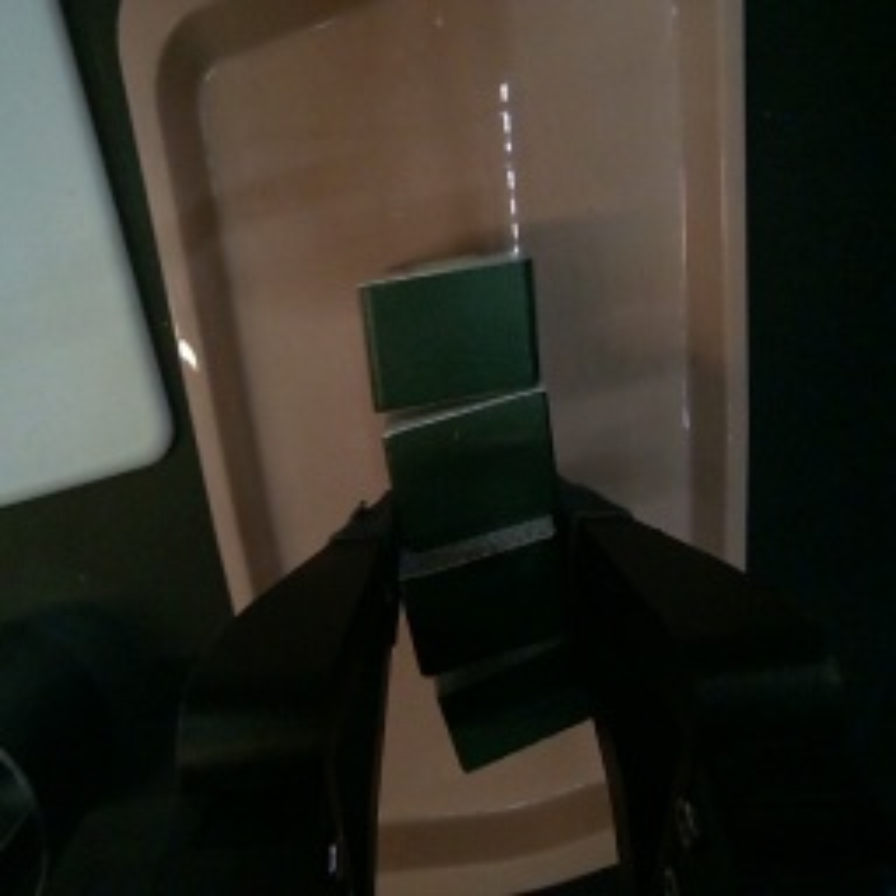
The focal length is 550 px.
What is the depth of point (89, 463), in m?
0.159
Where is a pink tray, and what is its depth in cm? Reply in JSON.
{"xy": [302, 211], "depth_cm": 15.0}
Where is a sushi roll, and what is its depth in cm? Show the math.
Location: (460, 386)
Endpoints: (369, 345), (533, 325)
Apparent span = sqrt((533 - 369)^2 + (345 - 325)^2) = 165 px
Actual span: about 3.3 cm
Depth = focal length * actual span / apparent span = 550 * 3.3 / 165 = 11.0 cm
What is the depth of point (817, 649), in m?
0.074
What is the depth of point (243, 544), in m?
0.163
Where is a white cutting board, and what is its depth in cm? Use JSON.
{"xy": [71, 281], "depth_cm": 14.9}
